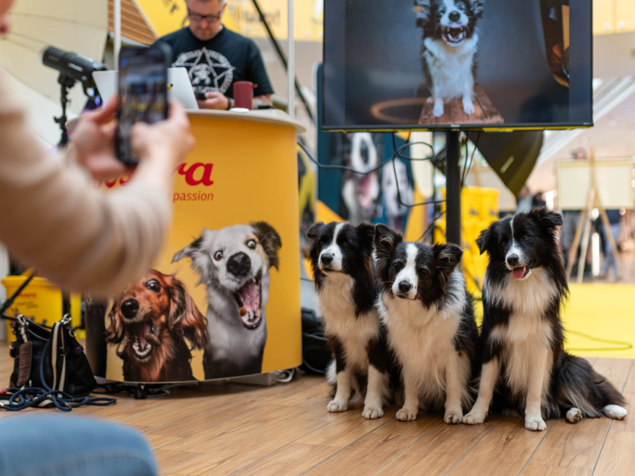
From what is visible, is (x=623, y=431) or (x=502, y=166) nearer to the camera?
(x=623, y=431)

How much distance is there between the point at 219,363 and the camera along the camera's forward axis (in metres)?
2.91

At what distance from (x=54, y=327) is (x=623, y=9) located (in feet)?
25.7

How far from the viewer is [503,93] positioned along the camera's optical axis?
9.85ft

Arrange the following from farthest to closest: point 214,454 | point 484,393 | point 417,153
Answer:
point 417,153, point 484,393, point 214,454

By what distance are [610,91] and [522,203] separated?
10.6 feet

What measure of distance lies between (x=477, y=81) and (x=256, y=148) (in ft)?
3.79

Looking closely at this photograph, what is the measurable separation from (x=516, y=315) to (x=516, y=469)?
0.66 metres

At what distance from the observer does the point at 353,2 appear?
10.3ft

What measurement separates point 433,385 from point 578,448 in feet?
2.16

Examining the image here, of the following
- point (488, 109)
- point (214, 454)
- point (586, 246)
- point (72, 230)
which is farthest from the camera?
point (586, 246)

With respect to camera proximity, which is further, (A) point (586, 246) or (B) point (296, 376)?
(A) point (586, 246)

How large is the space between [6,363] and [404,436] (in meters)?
2.76

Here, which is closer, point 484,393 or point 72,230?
point 72,230

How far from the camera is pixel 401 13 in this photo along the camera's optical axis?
3.08 metres

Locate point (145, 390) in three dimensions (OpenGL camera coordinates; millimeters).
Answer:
(-828, -737, -2991)

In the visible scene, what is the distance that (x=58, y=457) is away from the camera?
2.06 ft

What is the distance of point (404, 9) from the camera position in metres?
3.08

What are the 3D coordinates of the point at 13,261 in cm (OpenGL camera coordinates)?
(-239, -18, -493)

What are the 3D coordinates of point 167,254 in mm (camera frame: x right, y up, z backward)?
(-693, -75, -2860)

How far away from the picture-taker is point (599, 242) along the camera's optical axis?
11.0 m

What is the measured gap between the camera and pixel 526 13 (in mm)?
2971

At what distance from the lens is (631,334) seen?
457 cm
